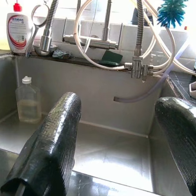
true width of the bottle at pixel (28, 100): 8.2 centimetres.
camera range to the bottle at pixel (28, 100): 56.8 centimetres.
